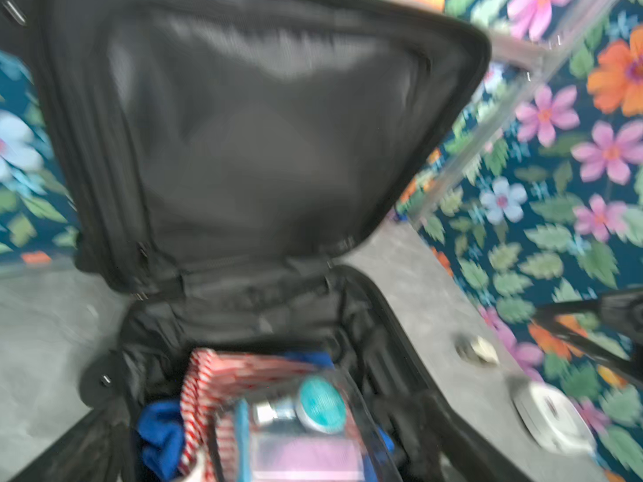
Operator: Report the depth value at the surface at <35, 320>.
Options: 35 centimeters | 52 centimeters
Robot: 35 centimeters
Operator: For this image, is the camera closer to the surface at <541, 455> or not, when compared with the surface at <104, 351>?
Options: Yes | No
Robot: No
Operator: Report the point-to-point distance between the surface at <541, 455> and the surface at <104, 351>.
Options: 126 centimeters | 40 centimeters | 71 centimeters
Robot: 71 centimeters
Operator: Tell which is farther away: the surface at <83, 266> or the surface at <398, 35>.
Options: the surface at <398, 35> | the surface at <83, 266>
Robot: the surface at <83, 266>
Operator: depth from camera for the surface at <201, 457>
Options: 27 centimeters | 52 centimeters | 97 centimeters
Robot: 27 centimeters
Operator: Tell me how far it is between the surface at <83, 266> and the surface at <398, 35>.
Options: 21 centimeters | 42 centimeters | 11 centimeters | 5 centimeters
Robot: 42 centimeters
